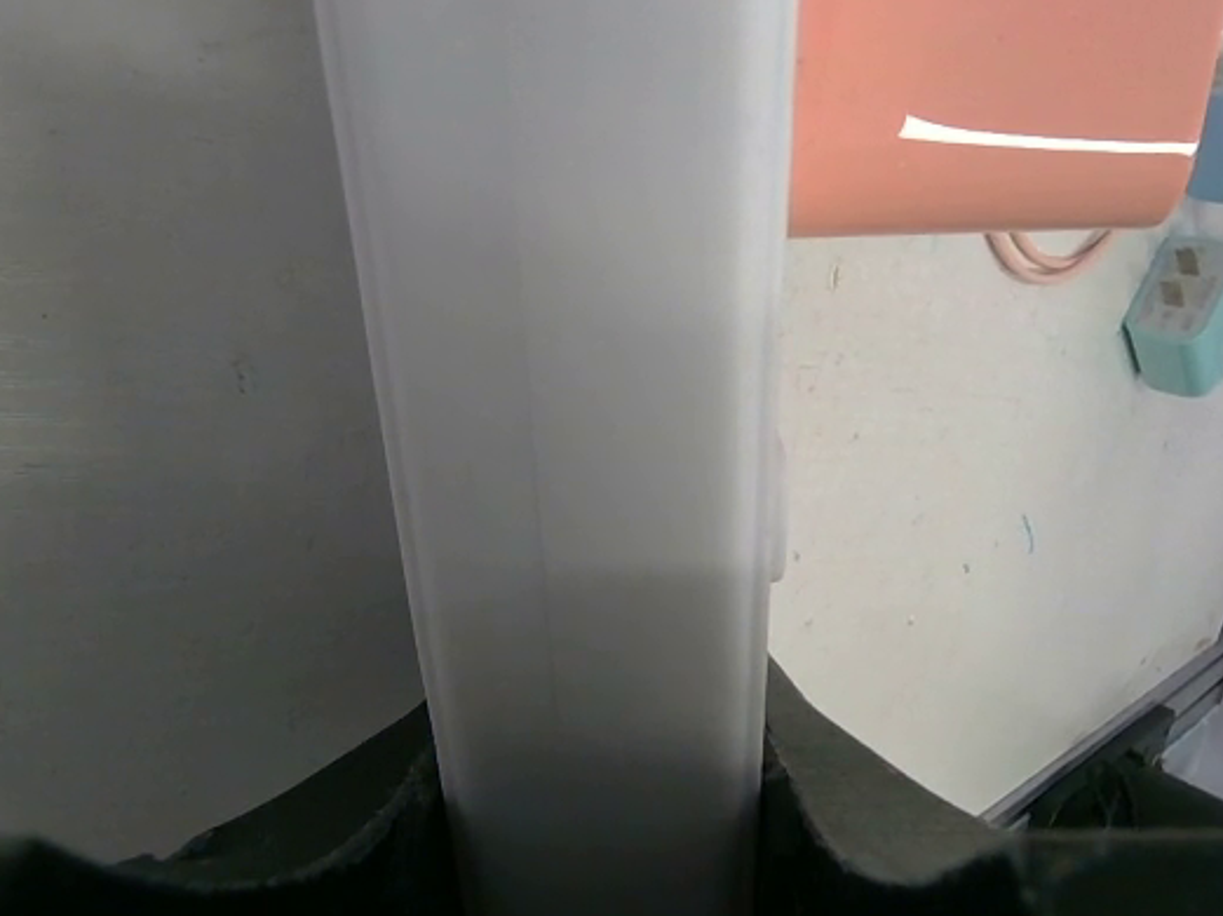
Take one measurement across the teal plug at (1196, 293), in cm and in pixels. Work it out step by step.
Physical size ≈ 5.5 cm
Endpoints: (1157, 387), (1219, 240)
Size in the image = sqrt((1219 - 1157)^2 + (387 - 240)^2) = 160 px
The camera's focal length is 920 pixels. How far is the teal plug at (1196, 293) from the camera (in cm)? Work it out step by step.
Depth = focal length * physical size / size in the image = 920 * 5.5 / 160 = 31.6 cm
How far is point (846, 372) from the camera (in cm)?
20.9
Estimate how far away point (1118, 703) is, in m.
0.51
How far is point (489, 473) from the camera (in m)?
0.07
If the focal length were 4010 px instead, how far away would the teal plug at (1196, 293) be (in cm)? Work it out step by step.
Depth = focal length * physical size / size in the image = 4010 * 5.5 / 160 = 137.8 cm
